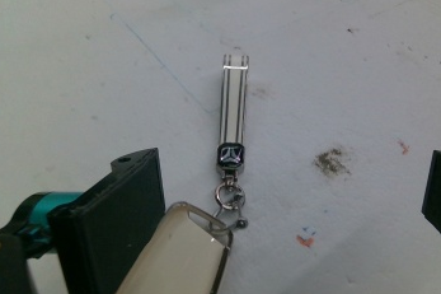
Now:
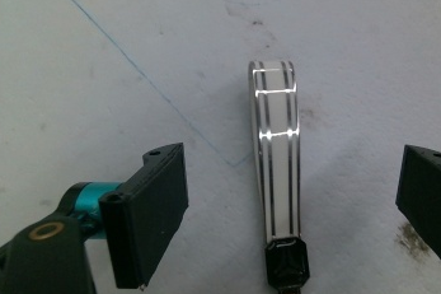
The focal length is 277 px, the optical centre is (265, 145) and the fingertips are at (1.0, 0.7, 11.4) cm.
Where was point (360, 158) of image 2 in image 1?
[293, 116]
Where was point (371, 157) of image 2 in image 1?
[301, 116]
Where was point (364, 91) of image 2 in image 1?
[301, 83]
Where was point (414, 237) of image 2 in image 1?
[327, 162]
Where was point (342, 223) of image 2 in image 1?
[275, 149]
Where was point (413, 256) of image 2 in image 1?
[325, 173]
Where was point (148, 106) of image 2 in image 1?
[149, 72]
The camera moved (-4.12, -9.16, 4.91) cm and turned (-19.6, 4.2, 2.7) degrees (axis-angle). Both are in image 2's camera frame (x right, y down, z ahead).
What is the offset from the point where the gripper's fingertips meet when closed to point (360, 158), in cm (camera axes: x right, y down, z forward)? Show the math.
In image 1: (293, 116)
Lens distortion: small
Corrected for the turn = (293, 116) rotated by (19.6, -4.2, -2.7) degrees = (270, 12)
Shift in y = 12 − 158 = -146 px
Pixels from centre = 12 − 145 = -133 px
Depth = (focal length × move down − pixels from centre × move ahead) ÷ shift = (277 × (-9.16) − (-133) × 4.91) ÷ (-146) = (-2537.32 − (-653.03)) ÷ (-146) = -1884.29 ÷ (-146) = 12.9 cm
Right of the camera = (x − centre x) × depth ÷ focal length = (360 − 265) × 12.9 ÷ 277 = 4.4 cm
Down from the camera = (y − centre y) × depth ÷ focal length = (158 − 145) × 12.9 ÷ 277 = 0.6 cm
Offset = (right, down, depth) − fingertips = (4.4, 0.6, 12.9) − (1.0, 0.7, 11.4) = (3.4, -0.1, 1.5) cm
Between the fingers? no
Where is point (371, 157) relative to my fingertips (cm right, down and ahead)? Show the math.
In image 1: (301, 116)
Lens distortion: small
Corrected for the turn = (301, 116) rotated by (19.6, -4.2, -2.7) degrees = (279, 12)
Shift in y = 12 − 157 = -145 px
Pixels from centre = 12 − 145 = -133 px
Depth = (focal length × move down − pixels from centre × move ahead) ÷ shift = (277 × (-9.16) − (-133) × 4.91) ÷ (-145) = (-2537.32 − (-653.03)) ÷ (-145) = -1884.29 ÷ (-145) = 13.0 cm
Right of the camera = (x − centre x) × depth ÷ focal length = (371 − 265) × 13.0 ÷ 277 = 5.0 cm
Down from the camera = (y − centre y) × depth ÷ focal length = (157 − 145) × 13.0 ÷ 277 = 0.6 cm
Offset = (right, down, depth) − fingertips = (5.0, 0.6, 13.0) − (1.0, 0.7, 11.4) = (4.0, -0.1, 1.6) cm
Between the fingers? no
